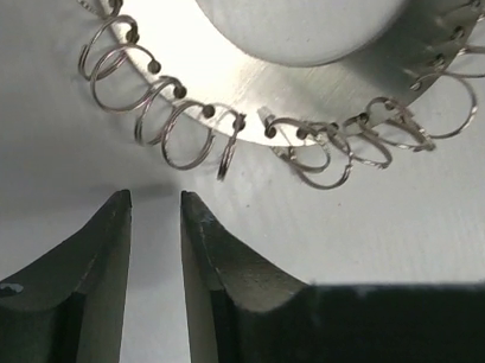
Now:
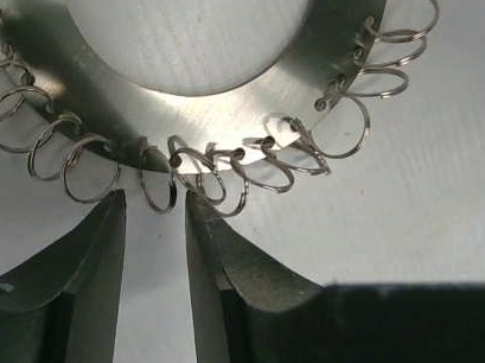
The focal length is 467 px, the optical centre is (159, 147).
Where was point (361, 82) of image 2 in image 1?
[458, 62]
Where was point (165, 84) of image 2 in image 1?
[268, 51]
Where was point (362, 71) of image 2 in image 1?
[462, 52]
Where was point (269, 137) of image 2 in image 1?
[364, 113]
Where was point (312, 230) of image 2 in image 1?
[394, 210]
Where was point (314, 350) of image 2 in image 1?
on the gripper
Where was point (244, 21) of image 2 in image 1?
out of view
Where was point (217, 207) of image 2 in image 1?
[306, 180]
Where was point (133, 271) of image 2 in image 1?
hidden
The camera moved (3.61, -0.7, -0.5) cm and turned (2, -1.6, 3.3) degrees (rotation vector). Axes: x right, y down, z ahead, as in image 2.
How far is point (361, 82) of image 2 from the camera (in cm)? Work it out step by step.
In image 1: (458, 62)
Lens distortion: small
Corrected for the turn = (458, 62) rotated by (-2, 1.6, -3.3) degrees = (470, 60)
Shift in x = 470 - 361 = 109 px
Pixels from centre = 470 - 159 = 311 px
Depth = (focal length * move right - pixels from centre * move ahead) / shift = (467 * 3.61 - 311 * (-0.5)) / 109 = (1685.87 - (-155.5)) / 109 = 1841.37 / 109 = 16.9 cm
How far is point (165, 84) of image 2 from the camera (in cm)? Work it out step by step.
In image 1: (268, 51)
Lens distortion: small
Corrected for the turn = (268, 51) rotated by (-2, 1.6, -3.3) degrees = (276, 61)
Shift in x = 276 - 165 = 111 px
Pixels from centre = 276 - 159 = 117 px
Depth = (focal length * move right - pixels from centre * move ahead) / shift = (467 * 3.61 - 117 * (-0.5)) / 111 = (1685.87 - (-58.5)) / 111 = 1744.37 / 111 = 15.7 cm
